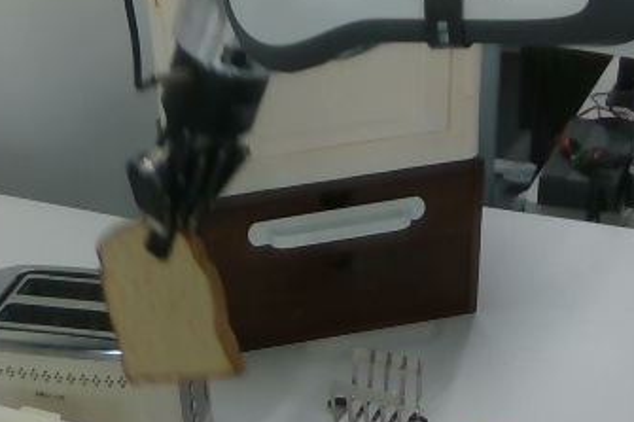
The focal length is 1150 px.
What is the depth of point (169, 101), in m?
0.862
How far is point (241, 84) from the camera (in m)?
0.847
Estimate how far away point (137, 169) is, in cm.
86.7
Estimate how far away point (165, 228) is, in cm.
92.7
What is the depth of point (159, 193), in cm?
88.0
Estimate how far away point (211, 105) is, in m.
0.845
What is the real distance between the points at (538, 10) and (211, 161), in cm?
34.5
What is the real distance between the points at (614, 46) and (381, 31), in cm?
12.7
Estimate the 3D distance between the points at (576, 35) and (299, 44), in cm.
15.8
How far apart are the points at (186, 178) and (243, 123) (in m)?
0.065
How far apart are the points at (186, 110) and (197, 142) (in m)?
0.035
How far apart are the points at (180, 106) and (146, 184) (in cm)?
6.3
